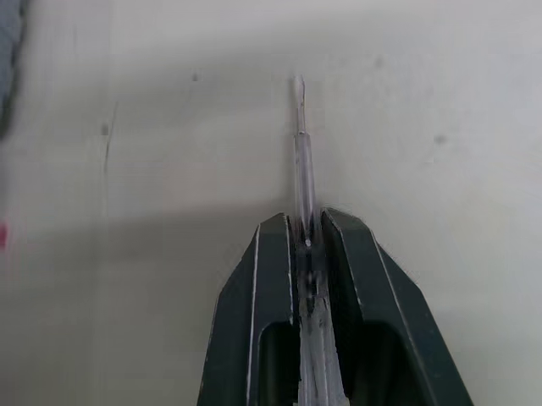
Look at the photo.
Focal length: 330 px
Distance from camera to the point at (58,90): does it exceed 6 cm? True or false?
True
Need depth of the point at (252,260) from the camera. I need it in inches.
3 in
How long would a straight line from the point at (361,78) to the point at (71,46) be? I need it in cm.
11 cm
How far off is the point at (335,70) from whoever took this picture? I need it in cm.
11 cm
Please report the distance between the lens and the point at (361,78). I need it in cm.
11 cm
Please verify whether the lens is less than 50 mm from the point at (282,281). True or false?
False
